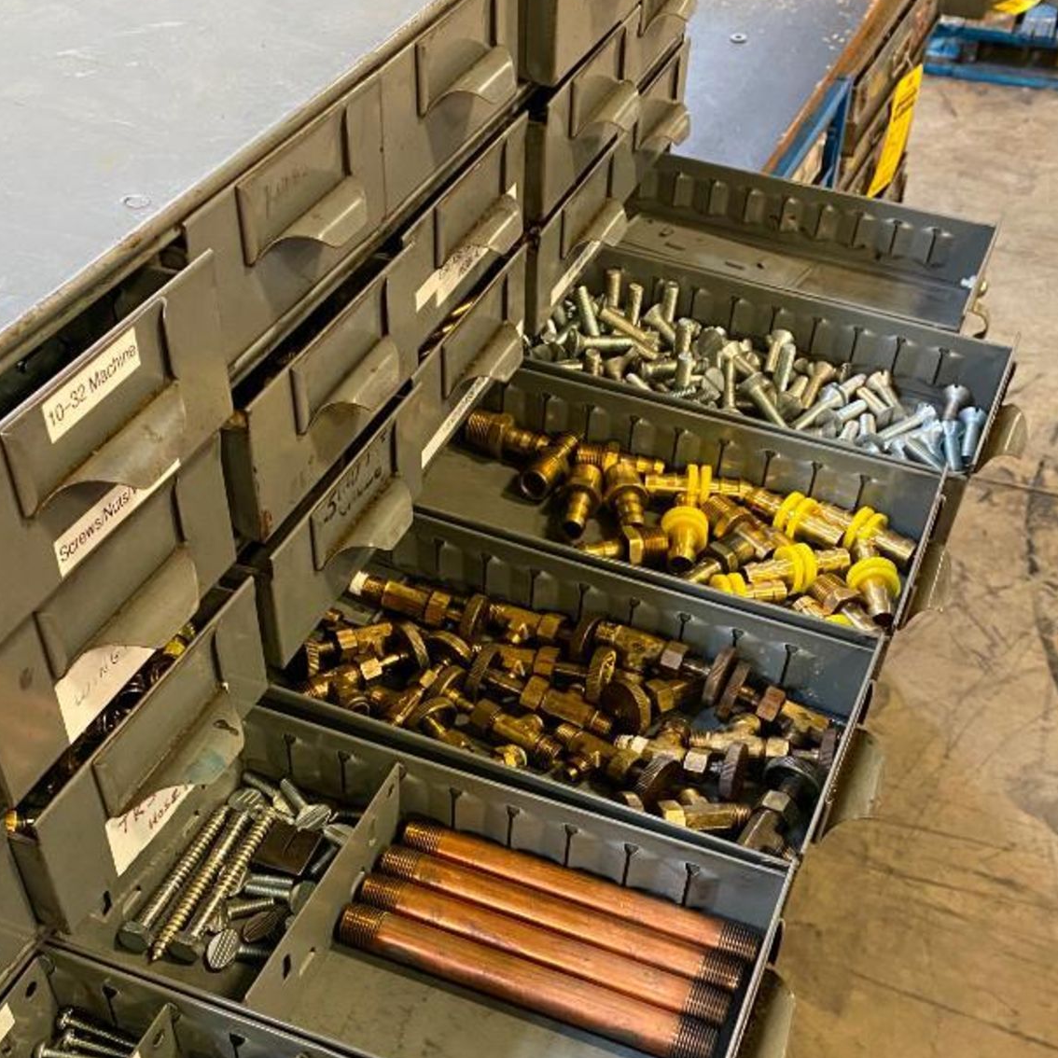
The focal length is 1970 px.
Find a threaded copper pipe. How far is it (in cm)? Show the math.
Location: (530, 984)
Edge pixels: (341, 920), (713, 1052)
Apparent span = √((713 − 341)² + (1052 − 920)²) = 395 px
Real span ≈ 15.7 cm
Depth = focal length × real span / apparent span = 1970 × 15.7 / 395 = 78.3 cm
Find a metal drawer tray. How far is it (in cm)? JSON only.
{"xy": [460, 1017], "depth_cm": 78.3}
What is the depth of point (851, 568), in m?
0.937
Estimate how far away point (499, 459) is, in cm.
98.9
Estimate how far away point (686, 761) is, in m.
0.861
